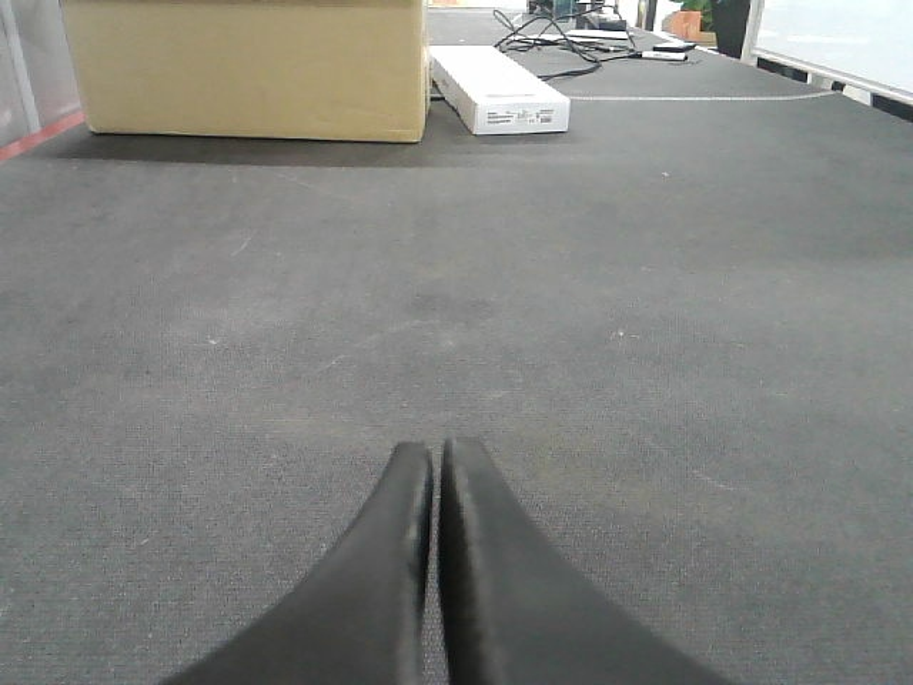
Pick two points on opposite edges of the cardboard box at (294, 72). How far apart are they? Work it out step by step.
Real size: about 44.5 cm
Edge pixels: (76, 72), (425, 72)
Apparent size = 425 - 76 = 349 px
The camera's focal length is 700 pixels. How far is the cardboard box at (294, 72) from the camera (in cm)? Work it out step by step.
Distance from the camera = focal length * real size / apparent size = 700 * 44.5 / 349 = 89.3 cm
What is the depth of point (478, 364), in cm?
45.6
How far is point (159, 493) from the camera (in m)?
0.35
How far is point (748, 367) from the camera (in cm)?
45.4
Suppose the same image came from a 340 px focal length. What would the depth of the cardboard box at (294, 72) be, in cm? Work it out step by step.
Distance from the camera = focal length * real size / apparent size = 340 * 44.5 / 349 = 43.4 cm
